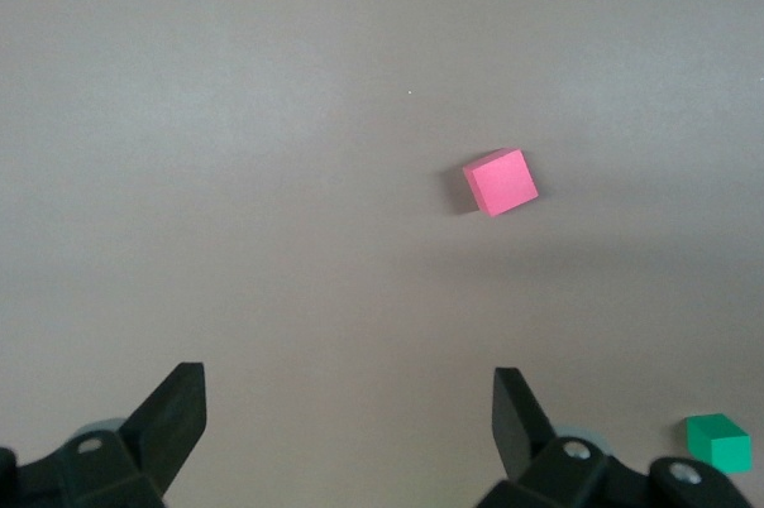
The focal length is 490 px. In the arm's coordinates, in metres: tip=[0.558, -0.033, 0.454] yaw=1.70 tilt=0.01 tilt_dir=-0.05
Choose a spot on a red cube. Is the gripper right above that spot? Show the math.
Red cube: pixel (500, 181)
Where the gripper would land: (374, 223)
Error right in the image ≈ 0.145 m
Error up in the image ≈ 0.052 m
Image right, in the arm's axes = (cos(yaw), sin(yaw)) = (cos(1.70), sin(1.70)) = (-0.129, 0.992)
Image up, in the arm's axes = (-sin(yaw), cos(yaw)) = (-0.992, -0.129)
Move = error right · image right + error up · image up = 0.145 · (-0.129, 0.992) + 0.052 · (-0.992, -0.129) = (-0.070, 0.137) m
Goal = tip + move = (0.558, -0.033) + (-0.070, 0.137) = (0.488, 0.104) m
Length of the move = √((-0.070)² + 0.137²) = 0.154 m
Lined up (within 0.02 m)? 0.154 ≥ 0.02, so no
